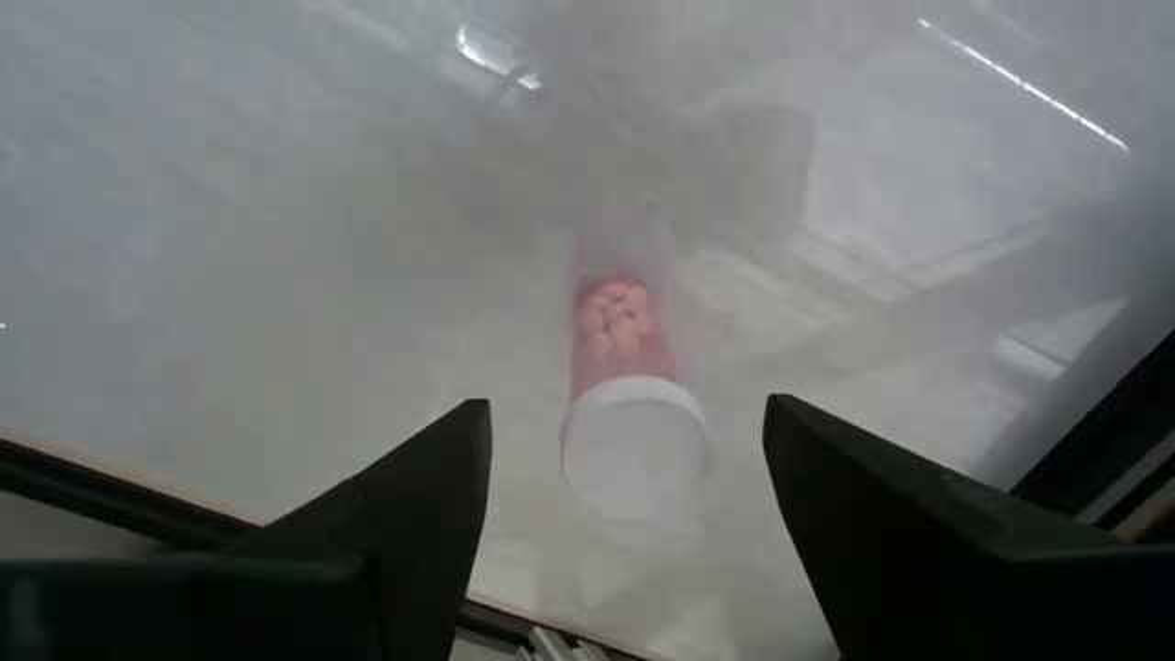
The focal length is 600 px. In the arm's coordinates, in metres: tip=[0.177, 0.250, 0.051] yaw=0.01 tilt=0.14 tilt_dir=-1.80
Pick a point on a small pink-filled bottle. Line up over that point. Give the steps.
Small pink-filled bottle: pixel (634, 425)
Spot straight below the gripper: (642, 429)
Gap right in the picture: about -0.002 m
Gap up in the picture: about 0.003 m
Picture right, in the arm's axes = (cos(yaw), sin(yaw)) = (cos(0.01), sin(0.01)) = (1.000, 0.010)
Picture up, in the arm's axes = (-sin(yaw), cos(yaw)) = (-0.010, 1.000)
Move = gap right * picture right + gap up * picture up = -0.002 * (1.000, 0.010) + 0.003 * (-0.010, 1.000) = (-0.002, 0.003) m
Goal = tip + move = (0.177, 0.250) + (-0.002, 0.003) = (0.175, 0.253) m
Distance to move = sqrt((-0.002)^2 + 0.003^2) = 0.004 m
Lined up before the move (within 0.02 m)? 0.004 < 0.02, so yes
